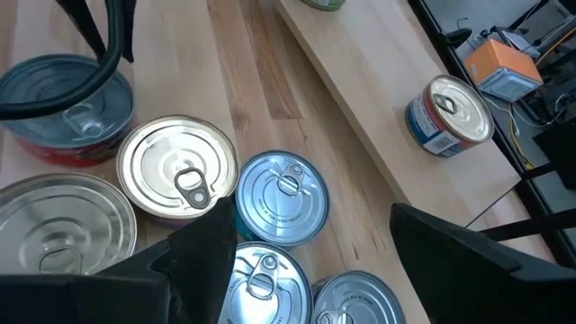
Pick the nearer of the spot at pixel x=513, y=52 and the spot at pixel x=300, y=117. Return JSON.
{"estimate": "spot at pixel x=300, y=117"}
Depth-wise, which is further back, the spot at pixel x=198, y=70 or the spot at pixel x=407, y=221? Return JSON.
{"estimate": "spot at pixel x=198, y=70"}
Is the spot at pixel x=341, y=64 at a shallower depth than the spot at pixel x=506, y=72? Return JSON.
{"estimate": true}
In three-dimensional space, how far apart are the spot at pixel x=249, y=208 and the spot at pixel x=407, y=221 (cm)? Return JSON.
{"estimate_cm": 15.7}
